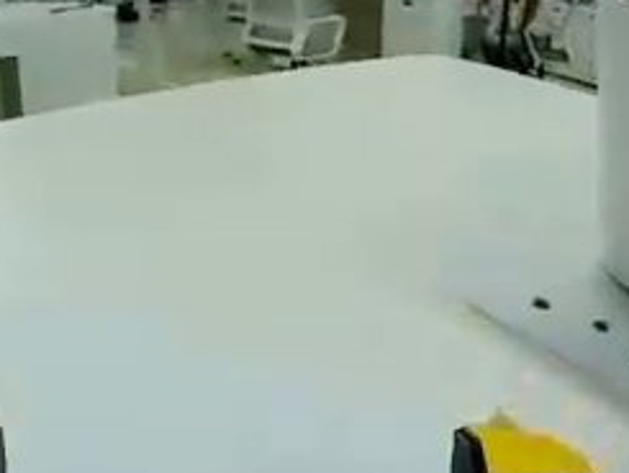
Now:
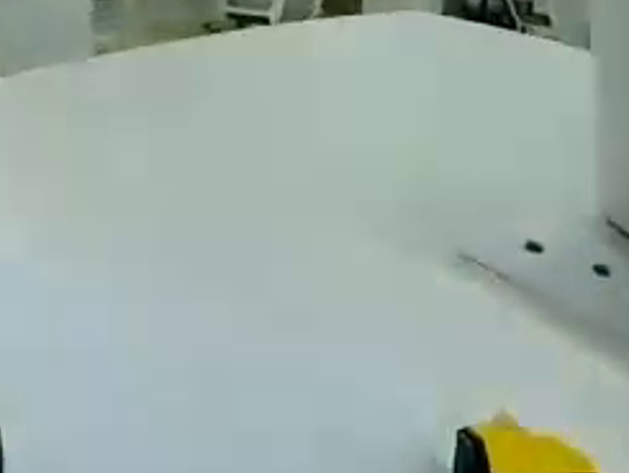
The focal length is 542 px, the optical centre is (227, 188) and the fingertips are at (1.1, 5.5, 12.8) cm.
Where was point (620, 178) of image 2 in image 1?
[620, 240]
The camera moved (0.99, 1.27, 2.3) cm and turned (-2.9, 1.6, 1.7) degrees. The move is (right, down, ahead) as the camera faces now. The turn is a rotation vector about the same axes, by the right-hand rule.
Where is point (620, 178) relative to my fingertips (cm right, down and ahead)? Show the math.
In image 1: (620, 240)
Lens distortion: too large to triangulate
Estimated depth ≈ 21.2 cm
Right of the camera ≈ 19.0 cm
Down from the camera ≈ -0.5 cm
Offset = (right, down, depth) - fingertips = (19.0, -0.5, 21.2) - (1.1, 5.5, 12.8) = (17.9, -6.0, 8.4) cm
If I closed now, would that point be between the fingertips? no
